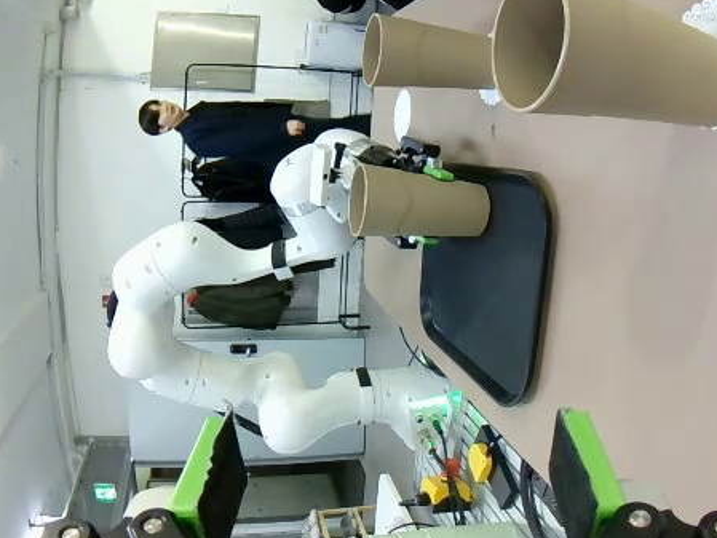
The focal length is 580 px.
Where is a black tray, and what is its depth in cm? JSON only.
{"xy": [483, 283], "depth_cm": 71.8}
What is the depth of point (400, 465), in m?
3.929
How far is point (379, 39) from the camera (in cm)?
64.4
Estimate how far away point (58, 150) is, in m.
3.895
